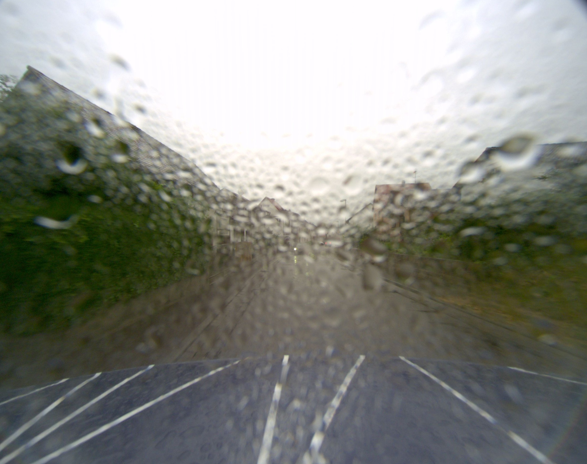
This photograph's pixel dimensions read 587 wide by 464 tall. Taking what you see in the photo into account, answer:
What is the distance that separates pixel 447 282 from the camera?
7.59 metres

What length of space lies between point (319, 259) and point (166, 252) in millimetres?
16965

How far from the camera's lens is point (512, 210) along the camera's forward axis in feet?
22.1

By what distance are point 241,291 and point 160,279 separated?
3258mm

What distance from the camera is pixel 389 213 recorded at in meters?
31.6

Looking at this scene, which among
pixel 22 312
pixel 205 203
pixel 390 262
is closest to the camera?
pixel 22 312

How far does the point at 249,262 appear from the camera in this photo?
48.8 ft

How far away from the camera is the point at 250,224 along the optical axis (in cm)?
2509

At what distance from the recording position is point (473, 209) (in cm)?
713

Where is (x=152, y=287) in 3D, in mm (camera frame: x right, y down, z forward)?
(-2925, 1157, 4534)

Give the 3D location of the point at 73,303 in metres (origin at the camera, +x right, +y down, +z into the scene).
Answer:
(-2.89, 0.93, 2.82)

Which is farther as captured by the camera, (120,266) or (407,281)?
(407,281)

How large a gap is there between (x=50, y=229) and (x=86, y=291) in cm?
98

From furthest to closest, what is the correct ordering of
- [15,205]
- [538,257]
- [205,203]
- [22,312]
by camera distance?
1. [205,203]
2. [538,257]
3. [15,205]
4. [22,312]

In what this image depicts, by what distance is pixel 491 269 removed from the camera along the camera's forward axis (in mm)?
6374

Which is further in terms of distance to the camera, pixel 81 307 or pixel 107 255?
pixel 107 255

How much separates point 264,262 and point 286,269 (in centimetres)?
461

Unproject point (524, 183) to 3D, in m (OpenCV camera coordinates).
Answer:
(13.89, -2.91, 14.16)

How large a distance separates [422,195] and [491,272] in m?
27.7

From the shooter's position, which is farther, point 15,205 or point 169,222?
point 169,222

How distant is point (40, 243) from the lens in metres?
2.49

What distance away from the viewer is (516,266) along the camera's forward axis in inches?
254

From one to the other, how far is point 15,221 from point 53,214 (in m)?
0.65
